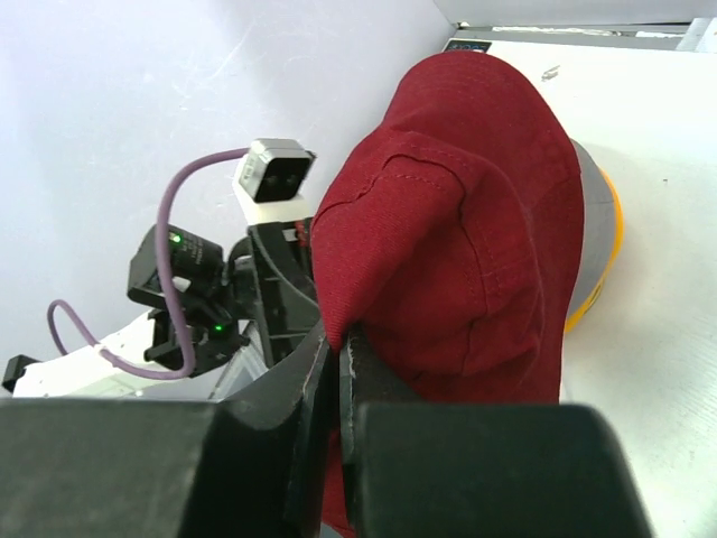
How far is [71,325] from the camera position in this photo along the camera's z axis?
77.5cm

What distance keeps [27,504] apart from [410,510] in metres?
0.03

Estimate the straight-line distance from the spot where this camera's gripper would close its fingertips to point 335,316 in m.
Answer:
0.03

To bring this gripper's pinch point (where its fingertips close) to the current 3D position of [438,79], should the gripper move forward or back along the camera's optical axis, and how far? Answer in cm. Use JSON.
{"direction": "forward", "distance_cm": 2.3}

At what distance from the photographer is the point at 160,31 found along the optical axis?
25.52 inches

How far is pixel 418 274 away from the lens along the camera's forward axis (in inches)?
5.34

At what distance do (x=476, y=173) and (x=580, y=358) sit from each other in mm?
460

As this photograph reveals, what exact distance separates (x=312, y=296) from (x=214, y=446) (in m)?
0.25

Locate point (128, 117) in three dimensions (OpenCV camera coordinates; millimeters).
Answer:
(-359, -247, 676)

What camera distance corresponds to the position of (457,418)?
34 millimetres

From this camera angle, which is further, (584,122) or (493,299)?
(584,122)

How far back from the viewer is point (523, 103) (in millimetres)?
180

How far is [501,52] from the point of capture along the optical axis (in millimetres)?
771

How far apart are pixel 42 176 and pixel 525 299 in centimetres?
75.3

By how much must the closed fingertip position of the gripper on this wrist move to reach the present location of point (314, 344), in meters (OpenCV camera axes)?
(-0.005, 0.001, -0.037)

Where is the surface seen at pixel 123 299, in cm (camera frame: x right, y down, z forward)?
(-43.2, 4.4, 80.1)

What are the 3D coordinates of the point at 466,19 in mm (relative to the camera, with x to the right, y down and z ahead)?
(210, -500, 849)

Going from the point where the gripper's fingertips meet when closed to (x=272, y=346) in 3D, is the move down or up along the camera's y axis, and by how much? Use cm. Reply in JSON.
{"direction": "down", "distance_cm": 3.1}

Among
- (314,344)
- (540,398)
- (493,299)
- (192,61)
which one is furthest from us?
(192,61)

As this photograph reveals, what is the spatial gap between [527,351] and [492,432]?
0.413ft

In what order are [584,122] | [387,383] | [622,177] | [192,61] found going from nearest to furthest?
[387,383] < [622,177] < [584,122] < [192,61]

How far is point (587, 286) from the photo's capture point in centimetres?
42.2

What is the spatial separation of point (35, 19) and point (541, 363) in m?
0.74

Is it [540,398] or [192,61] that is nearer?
[540,398]

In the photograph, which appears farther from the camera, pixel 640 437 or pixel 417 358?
pixel 640 437

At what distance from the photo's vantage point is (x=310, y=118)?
833 millimetres

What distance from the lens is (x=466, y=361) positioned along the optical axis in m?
0.14
